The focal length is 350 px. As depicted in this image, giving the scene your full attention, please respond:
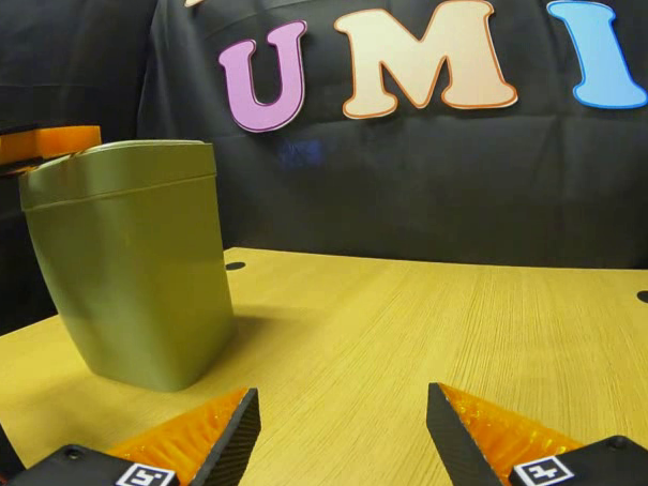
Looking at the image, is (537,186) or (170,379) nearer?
(170,379)

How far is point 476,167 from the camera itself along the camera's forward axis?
24.65 inches

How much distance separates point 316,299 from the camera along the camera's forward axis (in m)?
0.61

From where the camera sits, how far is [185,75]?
2.902ft

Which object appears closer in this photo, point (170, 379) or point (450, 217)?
point (170, 379)

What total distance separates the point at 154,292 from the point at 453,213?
588 mm

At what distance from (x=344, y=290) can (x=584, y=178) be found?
21.50 inches

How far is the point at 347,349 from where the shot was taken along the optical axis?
43.6 cm

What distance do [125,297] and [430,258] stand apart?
0.62m

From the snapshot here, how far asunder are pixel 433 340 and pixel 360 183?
1.488ft

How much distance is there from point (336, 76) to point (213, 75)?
1.312 ft

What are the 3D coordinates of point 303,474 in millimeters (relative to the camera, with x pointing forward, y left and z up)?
(230, 22, -228)

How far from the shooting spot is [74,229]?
27.3cm

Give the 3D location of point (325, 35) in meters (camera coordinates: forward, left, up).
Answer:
(0.680, 0.006, 0.565)

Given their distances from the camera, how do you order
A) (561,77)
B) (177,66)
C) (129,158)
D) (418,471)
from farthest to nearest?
(177,66), (561,77), (129,158), (418,471)

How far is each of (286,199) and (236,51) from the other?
0.51 meters

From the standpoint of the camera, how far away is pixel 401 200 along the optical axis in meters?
0.73

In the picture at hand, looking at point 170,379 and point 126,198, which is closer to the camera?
point 126,198

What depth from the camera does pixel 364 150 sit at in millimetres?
732

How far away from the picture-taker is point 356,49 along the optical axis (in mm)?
659

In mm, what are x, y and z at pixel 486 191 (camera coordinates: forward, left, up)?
(631, -328, 120)

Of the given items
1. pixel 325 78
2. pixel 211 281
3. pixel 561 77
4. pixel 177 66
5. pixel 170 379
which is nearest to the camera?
pixel 170 379

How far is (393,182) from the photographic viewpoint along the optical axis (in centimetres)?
72.4
